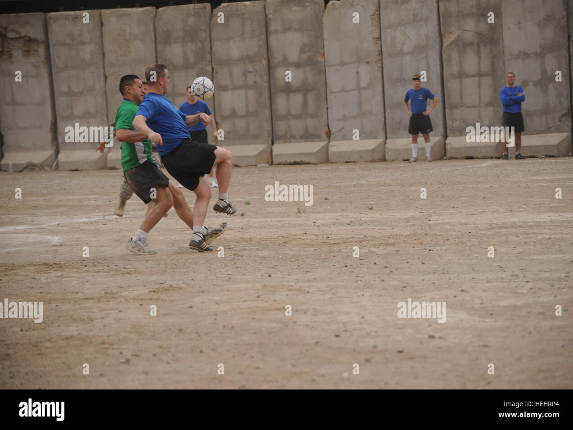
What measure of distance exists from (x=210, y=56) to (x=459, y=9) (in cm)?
706

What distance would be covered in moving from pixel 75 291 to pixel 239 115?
15.9 meters

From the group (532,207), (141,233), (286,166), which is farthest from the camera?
(286,166)

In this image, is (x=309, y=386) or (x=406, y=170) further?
(x=406, y=170)

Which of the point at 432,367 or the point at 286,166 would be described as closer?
the point at 432,367

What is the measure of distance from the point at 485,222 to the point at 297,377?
542 cm

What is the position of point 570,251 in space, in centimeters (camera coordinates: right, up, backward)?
(247, -32, -659)

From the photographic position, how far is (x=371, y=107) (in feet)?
67.7

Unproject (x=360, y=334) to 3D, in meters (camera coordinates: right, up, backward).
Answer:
(0.43, -0.70, -4.45)

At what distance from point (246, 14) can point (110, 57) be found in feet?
14.1

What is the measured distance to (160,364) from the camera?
13.5 feet

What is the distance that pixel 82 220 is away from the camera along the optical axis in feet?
36.4

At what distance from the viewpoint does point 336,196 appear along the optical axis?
1261 cm

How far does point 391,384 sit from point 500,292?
1915 mm

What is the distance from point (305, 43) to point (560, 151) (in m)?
7.47

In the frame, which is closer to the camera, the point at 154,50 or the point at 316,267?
the point at 316,267

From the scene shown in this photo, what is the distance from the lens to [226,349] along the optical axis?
14.2ft

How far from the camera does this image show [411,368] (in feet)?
12.5

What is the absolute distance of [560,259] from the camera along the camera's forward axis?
6.27 m

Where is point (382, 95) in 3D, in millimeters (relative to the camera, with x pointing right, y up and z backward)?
(2602, 3223, -20523)

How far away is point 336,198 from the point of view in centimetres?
1236

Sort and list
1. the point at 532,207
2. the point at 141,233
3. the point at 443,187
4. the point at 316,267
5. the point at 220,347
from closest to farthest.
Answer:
the point at 220,347 → the point at 316,267 → the point at 141,233 → the point at 532,207 → the point at 443,187

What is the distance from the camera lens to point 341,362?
3.99 metres
